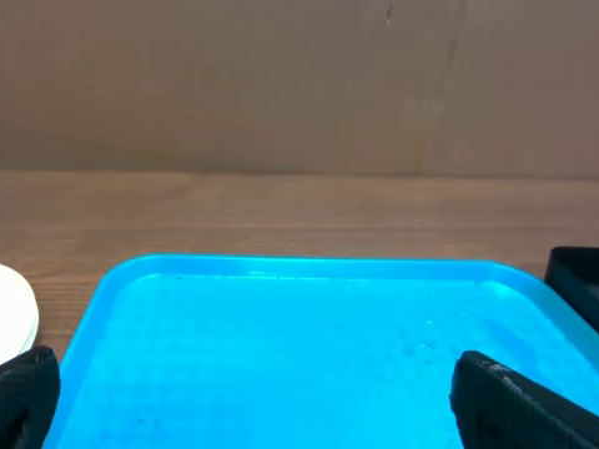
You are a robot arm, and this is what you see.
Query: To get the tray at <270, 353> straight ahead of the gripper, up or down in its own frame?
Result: down
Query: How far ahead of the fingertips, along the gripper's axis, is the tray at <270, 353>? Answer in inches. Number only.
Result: 6.4
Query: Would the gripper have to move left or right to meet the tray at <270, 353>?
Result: right
